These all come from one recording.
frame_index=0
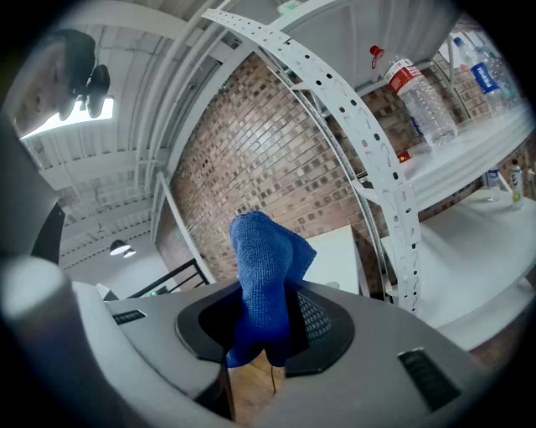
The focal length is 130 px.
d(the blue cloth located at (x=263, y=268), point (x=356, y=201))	838 mm
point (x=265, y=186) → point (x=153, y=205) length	3330 mm
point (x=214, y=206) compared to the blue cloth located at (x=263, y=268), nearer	The blue cloth located at (x=263, y=268)
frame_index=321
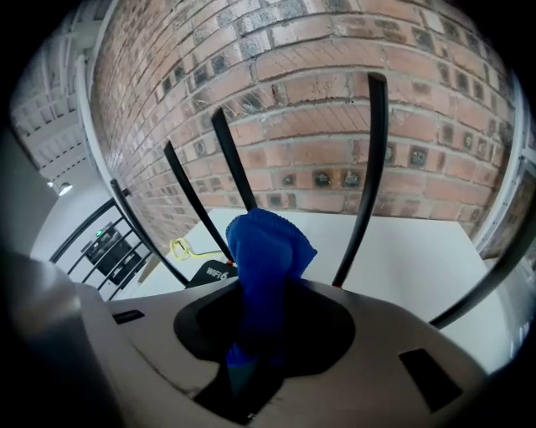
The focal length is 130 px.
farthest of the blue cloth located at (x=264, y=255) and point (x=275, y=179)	Point (x=275, y=179)
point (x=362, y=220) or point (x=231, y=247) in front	Point (x=362, y=220)
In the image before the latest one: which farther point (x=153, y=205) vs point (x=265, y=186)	Point (x=153, y=205)
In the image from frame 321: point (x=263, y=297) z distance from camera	84 mm
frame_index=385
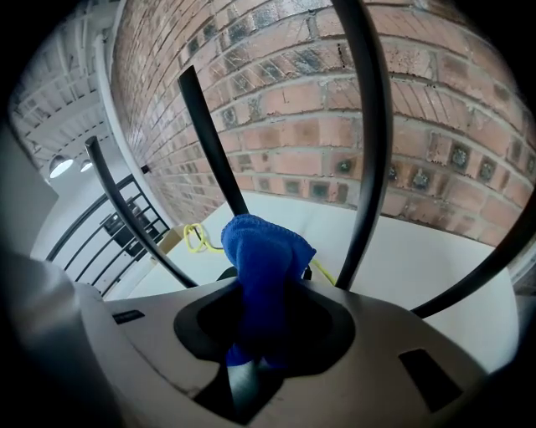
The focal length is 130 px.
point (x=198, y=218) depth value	921 mm
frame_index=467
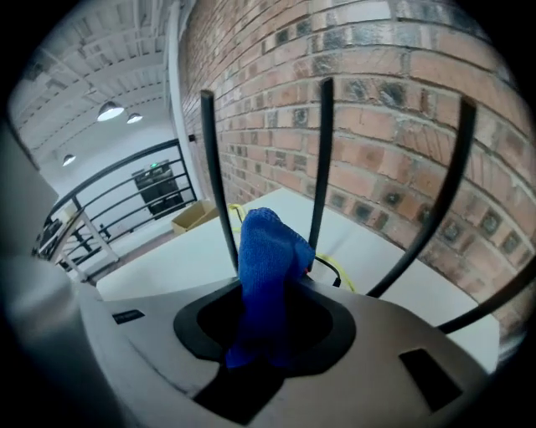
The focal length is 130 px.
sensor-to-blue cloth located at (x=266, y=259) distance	88 mm
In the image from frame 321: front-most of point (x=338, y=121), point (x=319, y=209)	Point (x=338, y=121)
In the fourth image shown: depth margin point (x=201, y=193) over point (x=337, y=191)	1146 mm
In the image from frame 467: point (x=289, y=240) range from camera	102 mm
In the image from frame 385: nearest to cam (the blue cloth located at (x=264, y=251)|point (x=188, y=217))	The blue cloth located at (x=264, y=251)
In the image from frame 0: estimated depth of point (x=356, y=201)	695 mm
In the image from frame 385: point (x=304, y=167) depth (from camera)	248 mm
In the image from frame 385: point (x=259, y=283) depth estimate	84 mm
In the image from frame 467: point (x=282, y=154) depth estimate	374 mm
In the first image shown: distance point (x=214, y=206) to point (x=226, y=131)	830 mm
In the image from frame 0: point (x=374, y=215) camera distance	658 mm
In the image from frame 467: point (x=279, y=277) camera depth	86 mm
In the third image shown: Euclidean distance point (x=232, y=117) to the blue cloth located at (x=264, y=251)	317 mm
